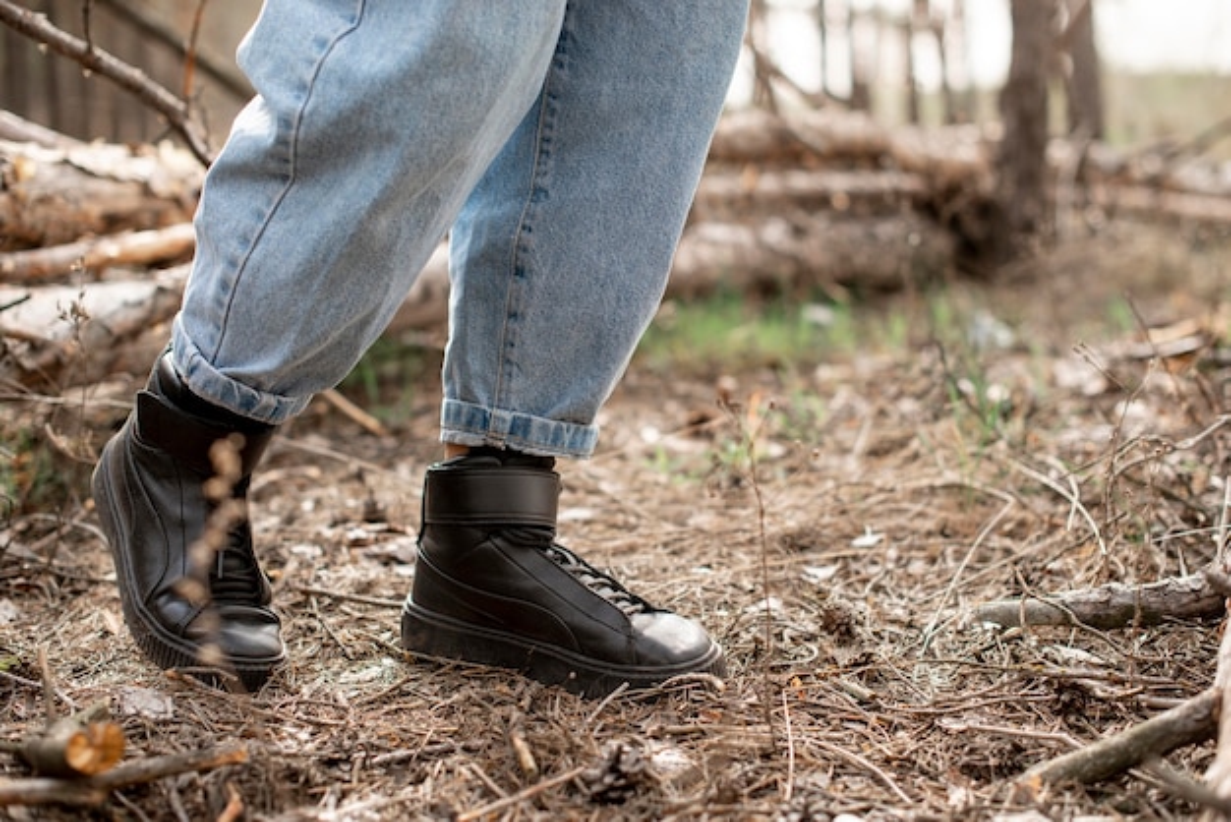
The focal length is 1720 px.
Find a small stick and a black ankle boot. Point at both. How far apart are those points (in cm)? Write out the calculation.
Small stick: pixel (1131, 744), depth ≈ 129.7 cm
Black ankle boot: pixel (172, 526), depth ≈ 149.8 cm
Difference in the image plane ≈ 79.0 cm
Depth difference = 149.8 − 129.7 = 20.1 cm
Straight-line distance = √(difference in the image plane² + depth difference²) = √(79.0² + 20.1²) = 81.5 cm
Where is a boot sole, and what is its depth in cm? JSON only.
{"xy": [535, 655], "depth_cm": 154.7}
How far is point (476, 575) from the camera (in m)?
1.55
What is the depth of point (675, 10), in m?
1.49
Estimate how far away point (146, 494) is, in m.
1.50
